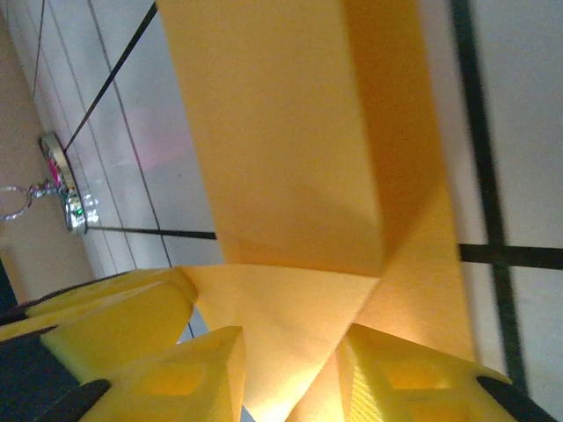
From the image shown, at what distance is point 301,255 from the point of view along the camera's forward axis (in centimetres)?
11.3

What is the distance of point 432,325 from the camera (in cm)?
8.3

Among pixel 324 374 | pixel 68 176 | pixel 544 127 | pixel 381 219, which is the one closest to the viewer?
pixel 544 127

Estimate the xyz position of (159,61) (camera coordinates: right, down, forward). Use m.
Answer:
(-0.054, -0.068, 0.154)

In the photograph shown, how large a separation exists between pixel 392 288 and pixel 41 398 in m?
0.098

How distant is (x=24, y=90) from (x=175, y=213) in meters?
0.558

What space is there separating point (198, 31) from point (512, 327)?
125mm

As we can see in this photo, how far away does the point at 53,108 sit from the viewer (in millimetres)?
407

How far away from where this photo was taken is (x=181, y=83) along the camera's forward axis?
14.0 cm

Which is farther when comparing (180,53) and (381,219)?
(180,53)

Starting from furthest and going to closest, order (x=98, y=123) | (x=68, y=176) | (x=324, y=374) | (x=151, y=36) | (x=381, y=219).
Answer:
(x=68, y=176) > (x=98, y=123) > (x=151, y=36) > (x=324, y=374) > (x=381, y=219)

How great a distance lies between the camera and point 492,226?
2.58 inches

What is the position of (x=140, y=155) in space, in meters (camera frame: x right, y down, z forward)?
(-0.086, -0.036, 0.212)

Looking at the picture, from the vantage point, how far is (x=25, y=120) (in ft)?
1.865

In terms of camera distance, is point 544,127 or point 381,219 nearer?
point 544,127

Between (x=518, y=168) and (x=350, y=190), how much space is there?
0.038 m

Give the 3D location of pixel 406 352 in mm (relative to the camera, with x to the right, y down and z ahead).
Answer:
(26, 29, 72)

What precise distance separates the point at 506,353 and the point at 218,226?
0.369ft

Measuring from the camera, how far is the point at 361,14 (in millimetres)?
73

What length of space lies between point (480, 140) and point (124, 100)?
0.200 metres

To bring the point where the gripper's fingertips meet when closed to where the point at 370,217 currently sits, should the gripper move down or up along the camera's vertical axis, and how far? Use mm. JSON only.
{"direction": "up", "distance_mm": 34}

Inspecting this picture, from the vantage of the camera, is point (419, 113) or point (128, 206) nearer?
point (419, 113)

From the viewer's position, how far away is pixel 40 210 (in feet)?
1.894

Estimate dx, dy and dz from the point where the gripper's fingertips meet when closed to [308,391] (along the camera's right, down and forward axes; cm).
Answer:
(0.9, 3.5, 4.3)

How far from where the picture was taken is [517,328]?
6.7cm

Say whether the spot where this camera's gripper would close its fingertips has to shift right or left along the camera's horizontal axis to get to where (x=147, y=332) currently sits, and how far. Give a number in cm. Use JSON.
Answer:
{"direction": "left", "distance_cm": 4.3}

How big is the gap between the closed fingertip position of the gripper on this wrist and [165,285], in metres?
0.048
